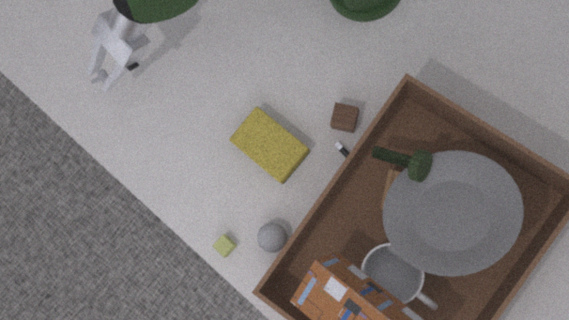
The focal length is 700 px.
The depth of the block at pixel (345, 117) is 1.144 m.
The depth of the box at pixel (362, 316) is 0.958 m.
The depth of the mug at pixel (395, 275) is 1.132 m.
